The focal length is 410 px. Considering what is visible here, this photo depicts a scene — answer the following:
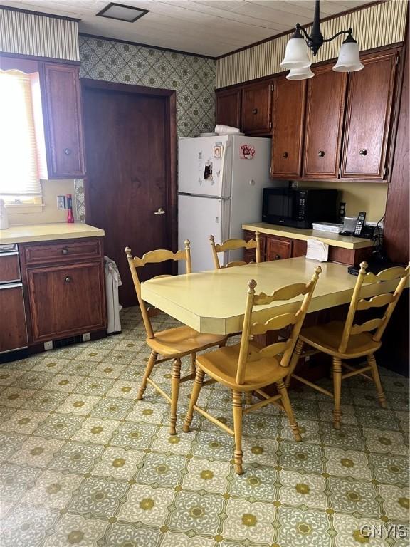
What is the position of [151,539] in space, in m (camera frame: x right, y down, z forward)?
(-0.21, 1.04, 1.61)

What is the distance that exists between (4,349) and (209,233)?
1.99m

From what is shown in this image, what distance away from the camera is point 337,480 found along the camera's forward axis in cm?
193

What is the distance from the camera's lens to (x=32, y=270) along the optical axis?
302 centimetres

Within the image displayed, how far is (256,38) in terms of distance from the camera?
3.66 m

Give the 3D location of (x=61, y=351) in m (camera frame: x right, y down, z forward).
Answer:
(-1.13, 0.62, 3.24)

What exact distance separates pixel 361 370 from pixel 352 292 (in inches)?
21.1

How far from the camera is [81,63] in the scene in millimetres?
3559

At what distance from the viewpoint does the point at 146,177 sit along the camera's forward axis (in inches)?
166

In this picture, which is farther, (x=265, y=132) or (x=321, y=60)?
(x=265, y=132)

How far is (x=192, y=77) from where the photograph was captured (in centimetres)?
420

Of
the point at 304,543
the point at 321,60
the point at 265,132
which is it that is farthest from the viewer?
the point at 265,132

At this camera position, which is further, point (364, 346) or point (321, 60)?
point (321, 60)

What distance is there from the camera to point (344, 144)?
316 centimetres

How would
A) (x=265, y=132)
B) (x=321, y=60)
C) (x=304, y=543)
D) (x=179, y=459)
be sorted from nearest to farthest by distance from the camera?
1. (x=304, y=543)
2. (x=179, y=459)
3. (x=321, y=60)
4. (x=265, y=132)

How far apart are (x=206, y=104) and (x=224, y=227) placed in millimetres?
1496

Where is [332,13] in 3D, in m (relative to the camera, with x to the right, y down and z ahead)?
(0.95, -1.93, 3.04)

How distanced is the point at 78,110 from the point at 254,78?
1683 millimetres

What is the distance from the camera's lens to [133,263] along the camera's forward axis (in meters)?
2.37

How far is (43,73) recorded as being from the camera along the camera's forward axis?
3160 mm

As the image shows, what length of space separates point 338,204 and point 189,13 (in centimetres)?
192

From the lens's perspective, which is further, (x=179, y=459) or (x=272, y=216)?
(x=272, y=216)

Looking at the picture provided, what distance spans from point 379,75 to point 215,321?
2.26 meters
